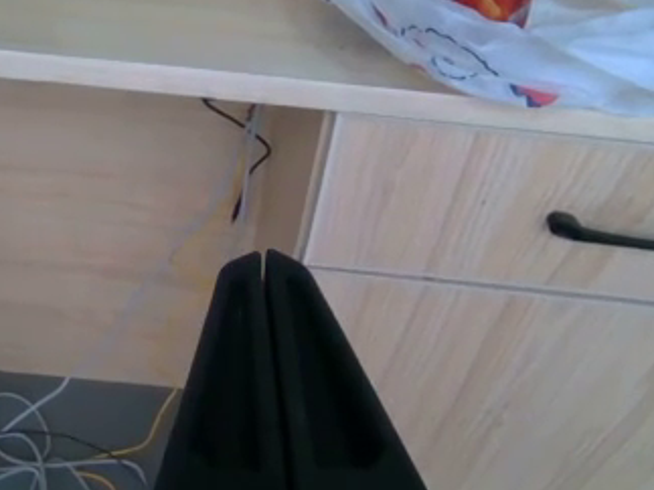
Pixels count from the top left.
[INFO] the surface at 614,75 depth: 387 mm
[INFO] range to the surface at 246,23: 471 mm
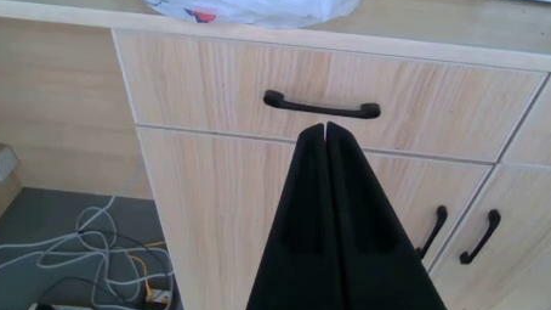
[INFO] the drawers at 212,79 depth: 441 mm
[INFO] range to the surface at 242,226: 624 mm
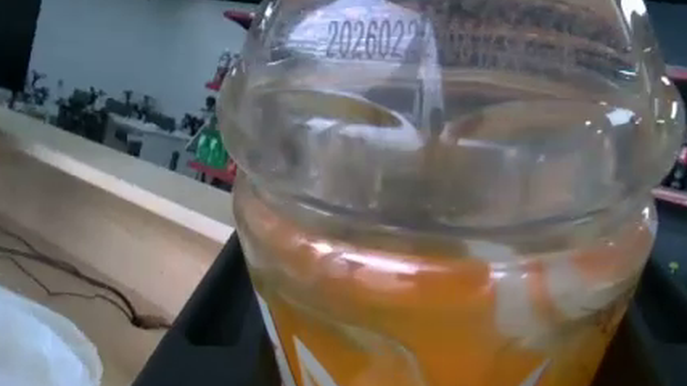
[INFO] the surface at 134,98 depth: 5244 mm
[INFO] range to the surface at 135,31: 5189 mm
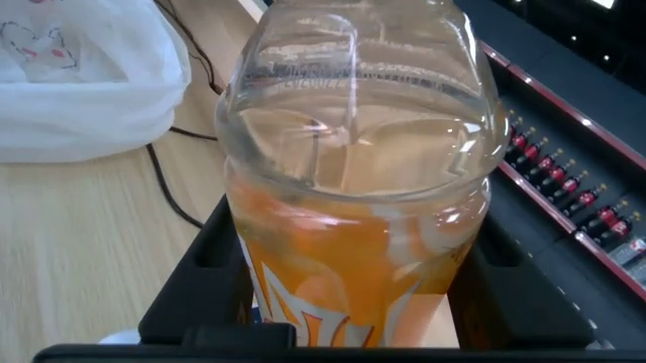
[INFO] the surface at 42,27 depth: 370 mm
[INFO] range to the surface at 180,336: 64 mm
